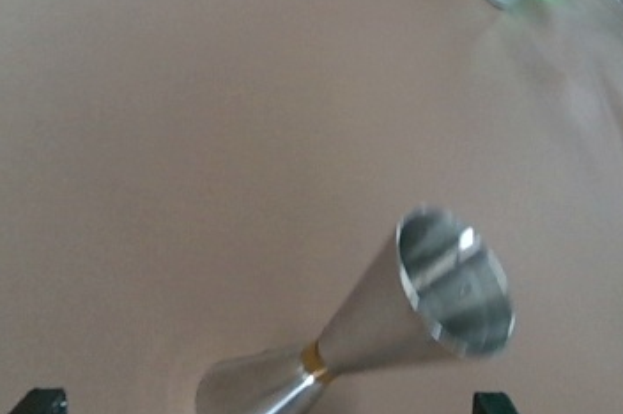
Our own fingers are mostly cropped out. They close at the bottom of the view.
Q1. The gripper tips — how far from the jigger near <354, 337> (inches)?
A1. 2.0 in

